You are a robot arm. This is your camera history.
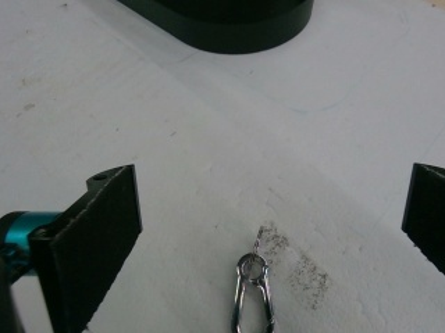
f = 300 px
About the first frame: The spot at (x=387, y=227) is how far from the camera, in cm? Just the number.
18.0

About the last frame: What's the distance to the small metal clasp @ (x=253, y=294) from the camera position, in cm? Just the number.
16.8

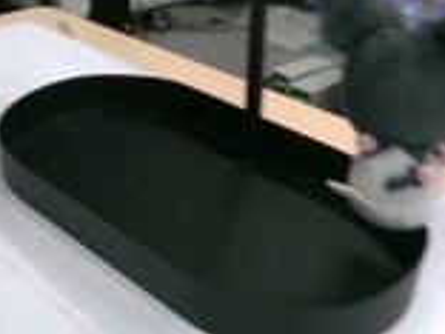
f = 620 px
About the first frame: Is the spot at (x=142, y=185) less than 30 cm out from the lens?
yep

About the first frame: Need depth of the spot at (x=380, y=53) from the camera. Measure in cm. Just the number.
25.9

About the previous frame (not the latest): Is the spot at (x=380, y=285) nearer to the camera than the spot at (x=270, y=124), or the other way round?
spot at (x=380, y=285)

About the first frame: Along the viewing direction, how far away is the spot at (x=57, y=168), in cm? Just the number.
22.3

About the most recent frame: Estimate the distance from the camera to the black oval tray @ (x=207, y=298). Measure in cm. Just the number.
29.3

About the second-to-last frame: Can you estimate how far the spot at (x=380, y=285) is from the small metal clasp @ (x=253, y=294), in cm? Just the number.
7.1

